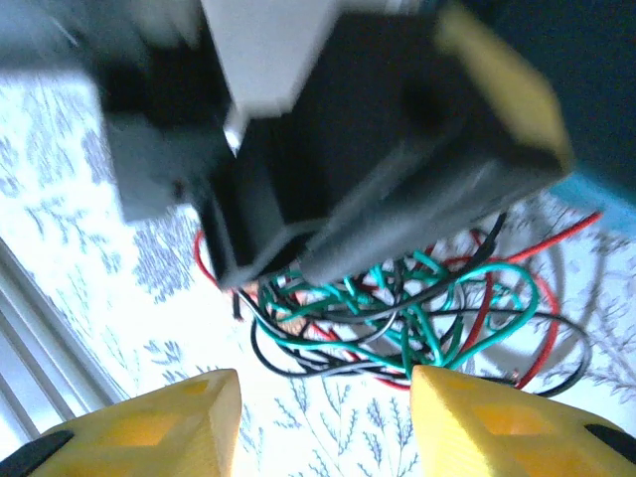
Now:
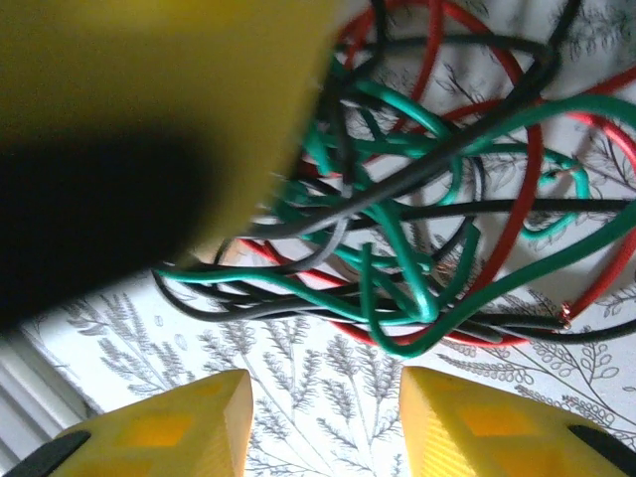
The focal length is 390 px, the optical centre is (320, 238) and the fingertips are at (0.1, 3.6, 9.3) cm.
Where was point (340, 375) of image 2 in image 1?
[375, 427]
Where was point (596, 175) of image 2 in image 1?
[526, 298]
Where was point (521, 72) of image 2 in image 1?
[481, 242]
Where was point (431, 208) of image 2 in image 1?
[436, 312]
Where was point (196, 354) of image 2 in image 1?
[268, 411]
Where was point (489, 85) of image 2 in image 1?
[465, 248]
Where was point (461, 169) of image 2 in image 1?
[453, 291]
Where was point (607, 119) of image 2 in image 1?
[530, 269]
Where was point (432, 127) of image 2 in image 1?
[436, 269]
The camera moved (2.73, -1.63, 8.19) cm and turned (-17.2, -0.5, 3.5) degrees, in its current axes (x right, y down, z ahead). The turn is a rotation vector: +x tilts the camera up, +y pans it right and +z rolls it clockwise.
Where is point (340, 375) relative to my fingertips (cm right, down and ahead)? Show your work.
Same point in image 1: (375, 427)
Lens distortion: small
Without the rotation = (375, 427) rotated by (17.2, 0.5, -3.5) degrees = (381, 294)
Shift in y = 294 - 375 = -81 px
Pixels from centre = 294 - 238 = 56 px
Depth = (focal length * move down - pixels from centre * move ahead) / shift = (390 * (-1.63) - 56 * 8.19) / (-81) = (-635.7 - 458.64) / (-81) = -1094.34 / (-81) = 13.5 cm
Right of the camera = (x - centre x) * depth / focal length = (340 - 320) * 13.5 / 390 = 0.7 cm
Down from the camera = (y - centre y) * depth / focal length = (375 - 238) * 13.5 / 390 = 4.7 cm
From the fingertips = (right, down, depth) - fingertips = (0.7, 4.7, 13.5) - (0.1, 3.6, 9.3) = (0.6, 1.1, 4.2) cm
Would closing now pinch that exact spot? no
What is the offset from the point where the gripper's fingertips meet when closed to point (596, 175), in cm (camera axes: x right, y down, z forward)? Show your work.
Same point in image 1: (526, 298)
Lens distortion: small
Without the rotation = (526, 298) rotated by (17.2, 0.5, -3.5) degrees = (531, 167)
Shift in x = 531 - 596 = -65 px
Pixels from centre = 531 - 320 = 211 px
Depth = (focal length * move right - pixels from centre * move ahead) / shift = (390 * 2.73 - 211 * 8.19) / (-65) = (1064.7 - 1728.09) / (-65) = -663.39 / (-65) = 10.2 cm
Right of the camera = (x - centre x) * depth / focal length = (596 - 320) * 10.2 / 390 = 7.2 cm
Down from the camera = (y - centre y) * depth / focal length = (175 - 238) * 10.2 / 390 = -1.6 cm
From the fingertips = (right, down, depth) - fingertips = (7.2, -1.6, 10.2) - (0.1, 3.6, 9.3) = (7.1, -5.2, 0.9) cm
Would closing now pinch that exact spot? no
